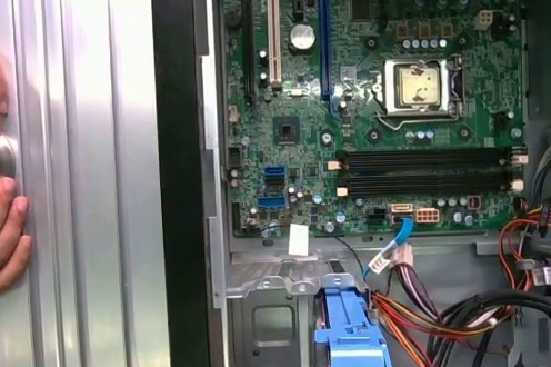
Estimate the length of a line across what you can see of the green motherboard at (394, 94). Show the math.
Physical span ≈ 24.7 cm
Edges: (227, 96), (522, 93)
Span in pixels = √((522 − 227)² + (96 − 93)²) = 295 px
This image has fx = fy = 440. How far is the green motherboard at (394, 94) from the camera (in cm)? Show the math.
Depth = focal length × physical span / span in pixels = 440 × 24.7 / 295 = 36.8 cm
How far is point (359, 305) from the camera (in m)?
0.189
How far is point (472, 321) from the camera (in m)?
0.331
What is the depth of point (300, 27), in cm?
35.4
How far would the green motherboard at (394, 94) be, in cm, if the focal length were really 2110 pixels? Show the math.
Depth = focal length × physical span / span in pixels = 2110 × 24.7 / 295 = 176.7 cm
